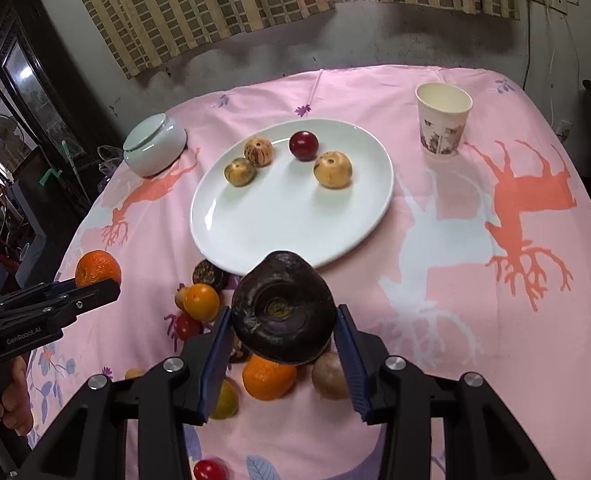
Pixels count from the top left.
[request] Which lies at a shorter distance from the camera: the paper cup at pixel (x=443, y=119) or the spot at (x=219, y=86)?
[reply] paper cup at pixel (x=443, y=119)
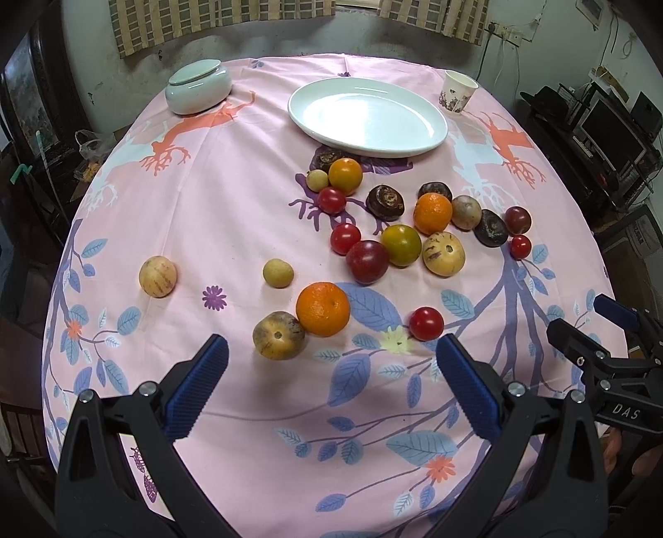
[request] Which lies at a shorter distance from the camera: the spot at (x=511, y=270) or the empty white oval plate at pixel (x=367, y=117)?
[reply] spot at (x=511, y=270)
